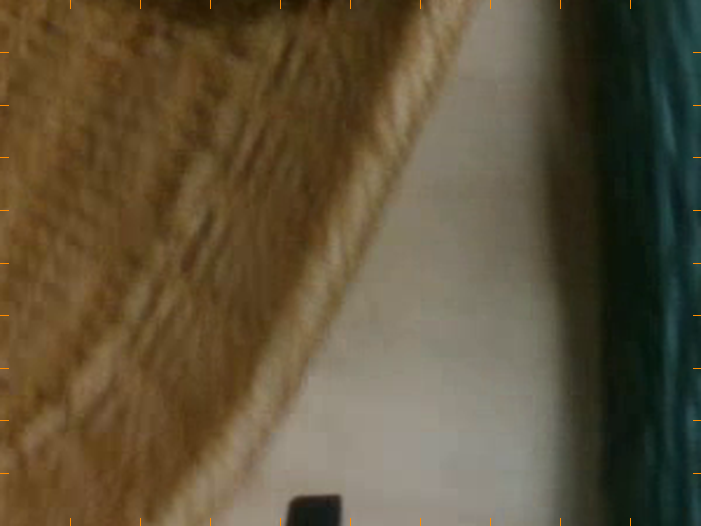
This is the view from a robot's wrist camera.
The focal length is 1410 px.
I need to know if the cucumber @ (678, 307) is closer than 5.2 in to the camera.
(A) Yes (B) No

B

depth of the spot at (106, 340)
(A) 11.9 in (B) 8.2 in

A

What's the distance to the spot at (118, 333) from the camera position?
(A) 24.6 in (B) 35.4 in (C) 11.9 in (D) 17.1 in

C

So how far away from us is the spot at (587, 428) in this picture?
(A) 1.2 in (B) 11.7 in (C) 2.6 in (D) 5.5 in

B

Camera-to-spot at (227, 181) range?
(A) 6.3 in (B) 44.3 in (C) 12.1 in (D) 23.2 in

C

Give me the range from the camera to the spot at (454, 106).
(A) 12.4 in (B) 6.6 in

A

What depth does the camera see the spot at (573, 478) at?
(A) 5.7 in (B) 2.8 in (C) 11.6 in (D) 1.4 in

C

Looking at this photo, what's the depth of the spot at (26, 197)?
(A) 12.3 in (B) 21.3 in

A

